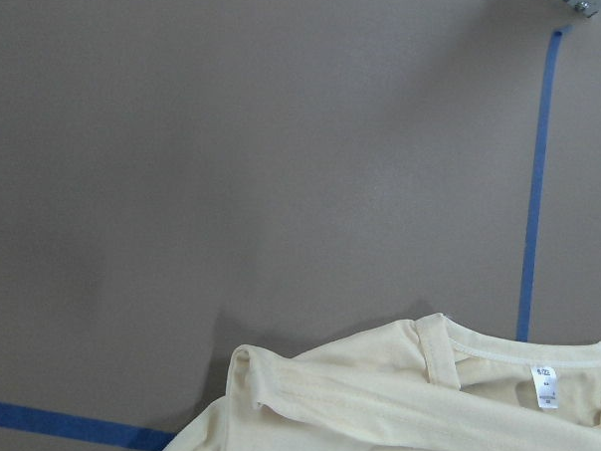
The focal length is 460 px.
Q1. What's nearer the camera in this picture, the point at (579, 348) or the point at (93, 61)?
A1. Of the point at (579, 348) and the point at (93, 61), the camera is closer to the point at (93, 61).

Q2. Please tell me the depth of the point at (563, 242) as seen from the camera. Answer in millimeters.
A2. The point at (563, 242) is at a depth of 335 mm.

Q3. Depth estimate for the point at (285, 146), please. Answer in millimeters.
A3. Measured from the camera, the point at (285, 146) is 272 mm away.

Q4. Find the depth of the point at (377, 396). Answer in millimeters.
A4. From where the picture was taken, the point at (377, 396) is about 255 mm away.

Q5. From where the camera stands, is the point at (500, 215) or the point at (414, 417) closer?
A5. In the depth comparison of the point at (500, 215) and the point at (414, 417), the closer one is the point at (414, 417).

